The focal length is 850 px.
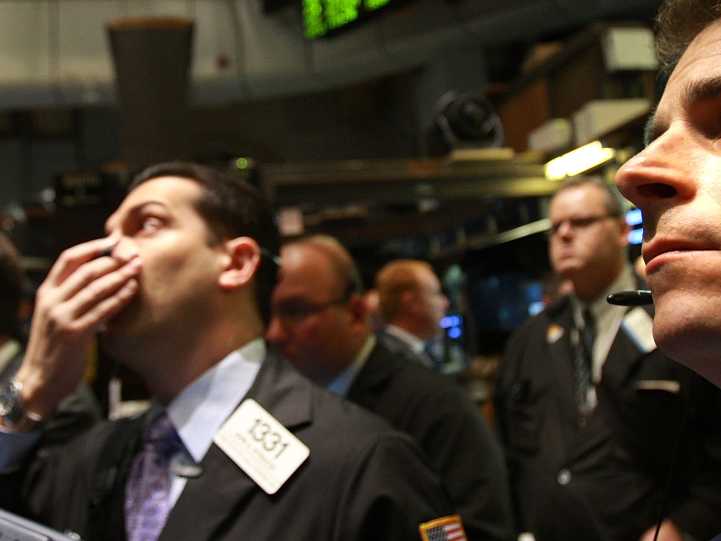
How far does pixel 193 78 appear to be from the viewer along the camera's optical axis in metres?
7.73

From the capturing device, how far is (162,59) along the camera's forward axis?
278 cm

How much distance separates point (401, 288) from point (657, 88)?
2632mm

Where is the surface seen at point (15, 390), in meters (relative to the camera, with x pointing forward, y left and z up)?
(1.54, 0.64, -0.22)

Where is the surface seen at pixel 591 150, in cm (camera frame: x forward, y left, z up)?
(274, -74, 39)

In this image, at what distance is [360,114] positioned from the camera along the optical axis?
28.3 feet

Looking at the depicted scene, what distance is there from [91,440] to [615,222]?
1563mm

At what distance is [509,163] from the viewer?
3367mm

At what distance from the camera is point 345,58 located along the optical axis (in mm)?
7408

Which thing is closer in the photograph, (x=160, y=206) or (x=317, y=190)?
(x=160, y=206)

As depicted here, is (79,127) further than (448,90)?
Yes

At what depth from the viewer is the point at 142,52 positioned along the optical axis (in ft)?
9.11

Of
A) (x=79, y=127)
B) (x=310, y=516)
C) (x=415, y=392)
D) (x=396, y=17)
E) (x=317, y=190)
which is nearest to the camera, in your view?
(x=310, y=516)

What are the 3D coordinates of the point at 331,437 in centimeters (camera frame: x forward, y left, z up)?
(138, 5, -27)

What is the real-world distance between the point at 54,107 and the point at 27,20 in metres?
0.89

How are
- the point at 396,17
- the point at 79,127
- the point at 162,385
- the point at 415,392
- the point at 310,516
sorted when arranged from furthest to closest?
the point at 79,127 > the point at 396,17 > the point at 415,392 > the point at 162,385 > the point at 310,516

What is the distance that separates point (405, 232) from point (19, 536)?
9.62 ft

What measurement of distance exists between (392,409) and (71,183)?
3.89 feet

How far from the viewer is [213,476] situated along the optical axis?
4.50 ft

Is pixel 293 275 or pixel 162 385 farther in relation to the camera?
pixel 293 275

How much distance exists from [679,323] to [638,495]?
5.18 feet

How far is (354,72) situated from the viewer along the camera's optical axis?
25.2 feet

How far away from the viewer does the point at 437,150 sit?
397cm
